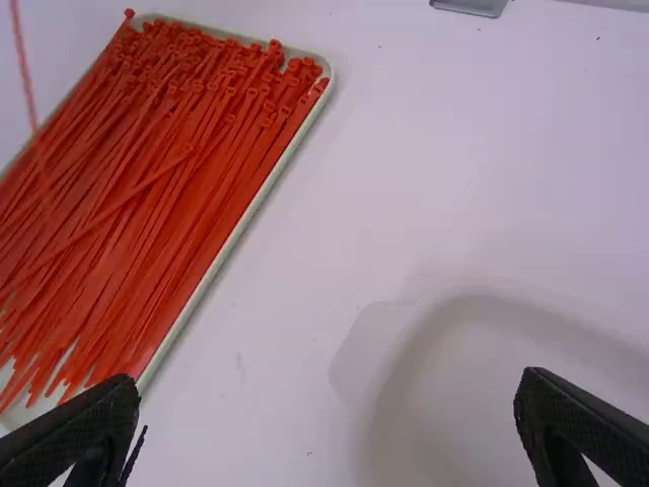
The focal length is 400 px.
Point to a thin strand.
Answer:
(22, 71)

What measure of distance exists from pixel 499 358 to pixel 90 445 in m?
0.221

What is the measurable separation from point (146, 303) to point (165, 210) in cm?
7.5

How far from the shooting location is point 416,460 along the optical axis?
226 millimetres

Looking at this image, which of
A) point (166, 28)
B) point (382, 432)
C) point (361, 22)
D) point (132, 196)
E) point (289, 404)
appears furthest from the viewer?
point (166, 28)

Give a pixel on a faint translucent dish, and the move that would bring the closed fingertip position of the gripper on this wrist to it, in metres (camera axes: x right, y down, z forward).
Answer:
[477,386], offset (0.089, 0.047, 0.139)

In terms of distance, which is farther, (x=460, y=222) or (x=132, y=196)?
(x=132, y=196)

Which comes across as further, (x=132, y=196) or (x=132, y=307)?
(x=132, y=196)

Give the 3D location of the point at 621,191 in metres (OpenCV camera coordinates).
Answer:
(0.195, -0.038, 0.261)

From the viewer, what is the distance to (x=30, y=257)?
335 millimetres

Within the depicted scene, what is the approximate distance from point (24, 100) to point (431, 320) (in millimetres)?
479

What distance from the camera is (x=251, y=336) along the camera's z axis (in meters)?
0.277

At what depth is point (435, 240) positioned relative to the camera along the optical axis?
10.81 inches

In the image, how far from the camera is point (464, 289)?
0.841 ft

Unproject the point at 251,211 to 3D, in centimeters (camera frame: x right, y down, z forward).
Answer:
(-5.6, -2.8, 30.5)

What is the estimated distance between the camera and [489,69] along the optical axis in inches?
12.60

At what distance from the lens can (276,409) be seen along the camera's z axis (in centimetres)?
25.5

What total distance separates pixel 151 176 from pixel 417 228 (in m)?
0.218

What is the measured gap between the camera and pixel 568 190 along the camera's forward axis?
26.8 cm
